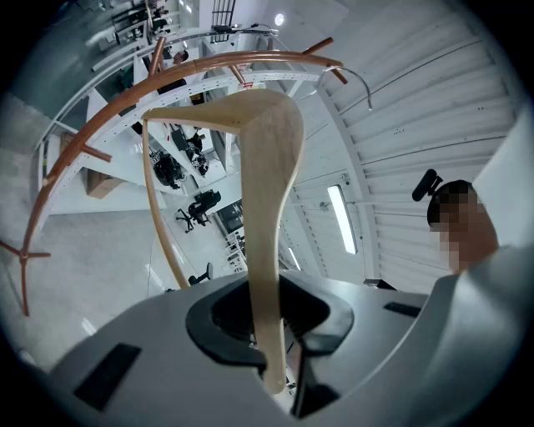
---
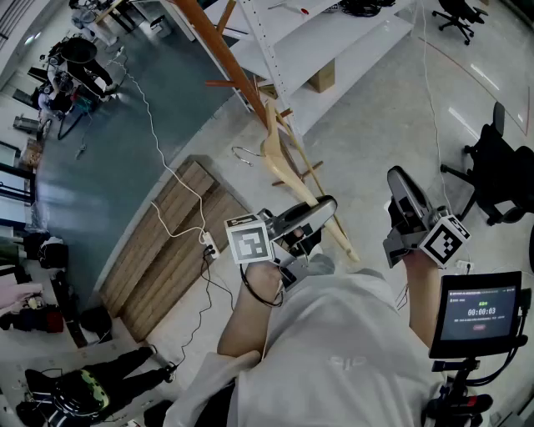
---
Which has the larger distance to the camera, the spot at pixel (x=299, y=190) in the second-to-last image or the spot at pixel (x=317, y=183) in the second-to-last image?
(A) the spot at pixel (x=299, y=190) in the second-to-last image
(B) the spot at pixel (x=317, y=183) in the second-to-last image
A
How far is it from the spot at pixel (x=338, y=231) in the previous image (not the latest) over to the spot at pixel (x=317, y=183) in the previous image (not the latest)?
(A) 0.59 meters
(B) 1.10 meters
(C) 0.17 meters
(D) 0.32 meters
B
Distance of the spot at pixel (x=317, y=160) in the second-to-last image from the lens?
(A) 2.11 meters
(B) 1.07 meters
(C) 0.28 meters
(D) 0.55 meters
A
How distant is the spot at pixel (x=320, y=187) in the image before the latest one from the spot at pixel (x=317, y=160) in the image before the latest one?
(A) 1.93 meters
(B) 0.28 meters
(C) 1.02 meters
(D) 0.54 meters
D
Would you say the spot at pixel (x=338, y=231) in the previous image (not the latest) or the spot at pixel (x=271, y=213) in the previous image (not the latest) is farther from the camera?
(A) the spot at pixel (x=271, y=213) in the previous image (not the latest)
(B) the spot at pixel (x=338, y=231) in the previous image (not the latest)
B
